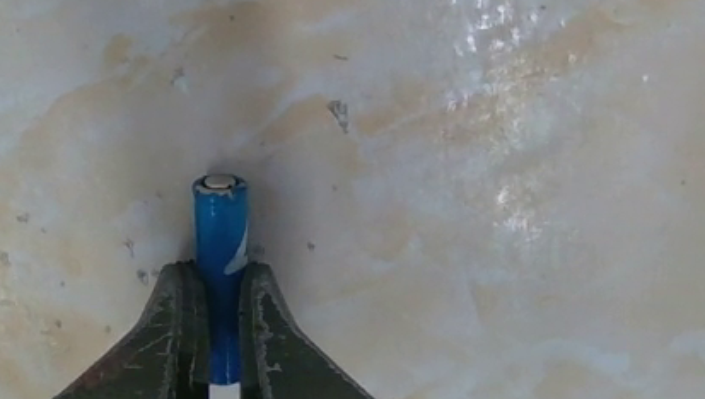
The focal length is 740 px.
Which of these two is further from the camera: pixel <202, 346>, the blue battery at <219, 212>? the blue battery at <219, 212>
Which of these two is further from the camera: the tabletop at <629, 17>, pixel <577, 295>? pixel <577, 295>
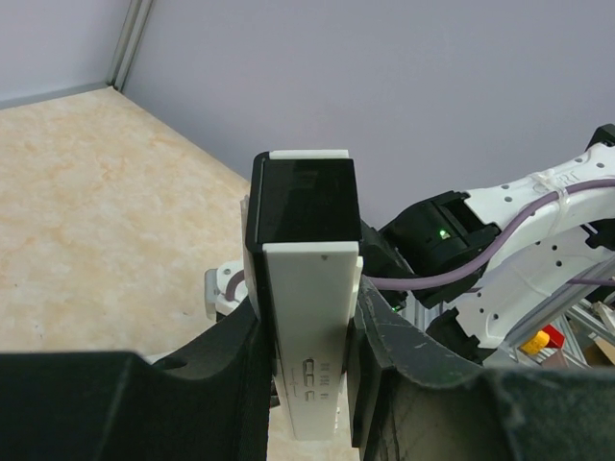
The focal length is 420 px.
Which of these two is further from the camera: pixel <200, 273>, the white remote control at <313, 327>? pixel <200, 273>
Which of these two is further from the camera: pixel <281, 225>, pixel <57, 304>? pixel <57, 304>
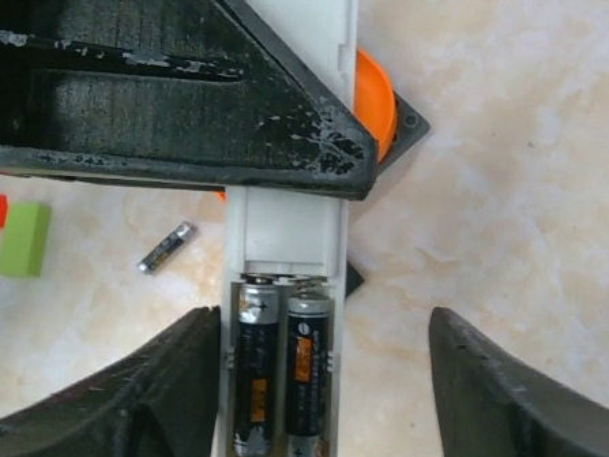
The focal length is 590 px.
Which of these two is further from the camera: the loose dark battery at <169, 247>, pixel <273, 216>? the loose dark battery at <169, 247>
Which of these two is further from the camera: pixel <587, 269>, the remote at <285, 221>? pixel <587, 269>
